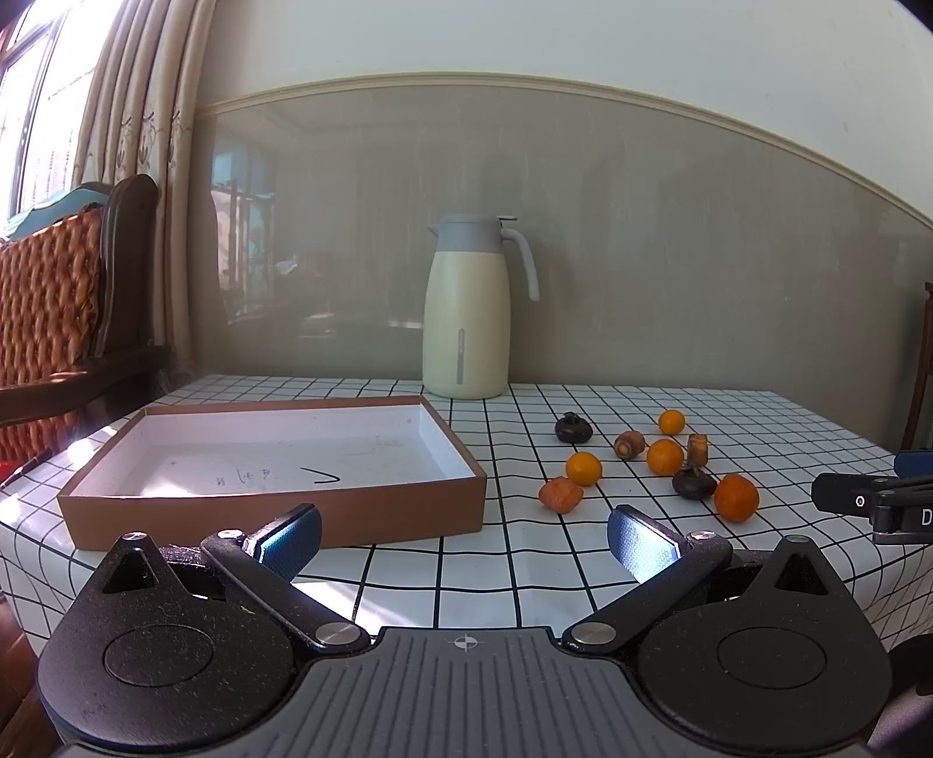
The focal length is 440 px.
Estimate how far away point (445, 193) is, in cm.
68.7
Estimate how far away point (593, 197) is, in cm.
68.6
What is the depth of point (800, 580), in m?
0.07
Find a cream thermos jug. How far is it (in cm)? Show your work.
Location: (467, 309)
Endpoints: (476, 398), (486, 215)
Size in the image = √((486 - 476)² + (398 - 215)²) = 183 px
Actual size ≈ 26.7 cm
Depth = focal length × actual size / size in the image = 440 × 26.7 / 183 = 64.2 cm
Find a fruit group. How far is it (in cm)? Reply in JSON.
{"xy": [736, 498], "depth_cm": 30.6}
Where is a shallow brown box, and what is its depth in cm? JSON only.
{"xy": [383, 469], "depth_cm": 40.4}
